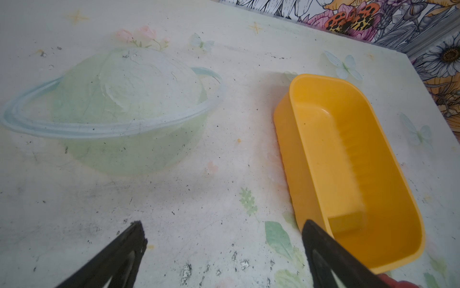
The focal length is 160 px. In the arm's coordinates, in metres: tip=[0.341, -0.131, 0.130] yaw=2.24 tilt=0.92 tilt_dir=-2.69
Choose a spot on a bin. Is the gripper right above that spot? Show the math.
Bin: at (348, 154)
Going straight down, the gripper lands at: (198, 225)
Gap right in the picture ≈ 0.276 m
Gap up in the picture ≈ 0.107 m
Picture right, in the arm's axes = (cos(yaw), sin(yaw)) = (cos(2.24), sin(2.24)) = (-0.620, 0.784)
Picture up, in the arm's axes = (-sin(yaw), cos(yaw)) = (-0.784, -0.620)
Move = gap right × picture right + gap up × picture up = 0.276 × (-0.620, 0.784) + 0.107 × (-0.784, -0.620) = (-0.255, 0.150) m
Goal = tip + move = (0.341, -0.131) + (-0.255, 0.150) = (0.086, 0.019) m
Length of the move = √((-0.255)² + 0.150²) = 0.296 m
Lined up (within 0.02 m)? 0.296 ≥ 0.02, so no
